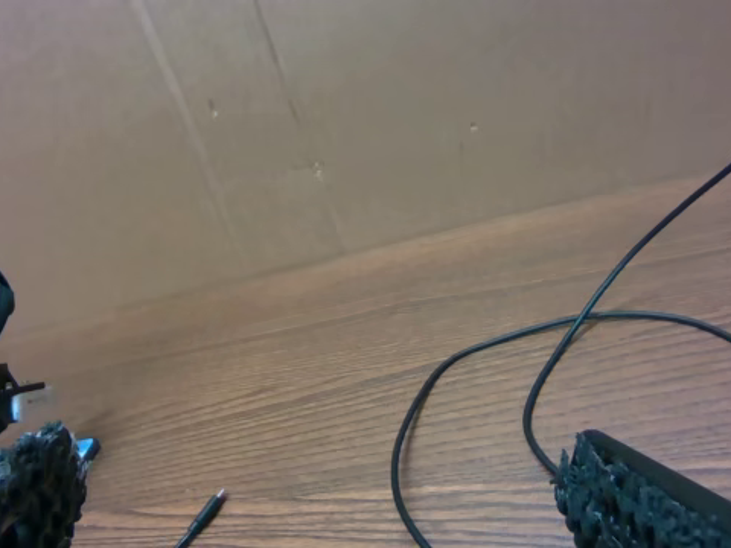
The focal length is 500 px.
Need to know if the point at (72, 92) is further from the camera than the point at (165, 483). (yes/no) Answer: Yes
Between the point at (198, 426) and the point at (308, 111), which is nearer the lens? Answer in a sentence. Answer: Out of the point at (308, 111) and the point at (198, 426), closest to the camera is the point at (198, 426).
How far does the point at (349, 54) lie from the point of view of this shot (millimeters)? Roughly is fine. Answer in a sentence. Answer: In this image, the depth of the point at (349, 54) is roughly 542 mm.
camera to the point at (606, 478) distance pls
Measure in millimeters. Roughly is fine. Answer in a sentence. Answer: From the lens, the point at (606, 478) is about 86 mm away.
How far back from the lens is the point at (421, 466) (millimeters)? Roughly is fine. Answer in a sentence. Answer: The z-distance from the camera to the point at (421, 466) is 317 mm.
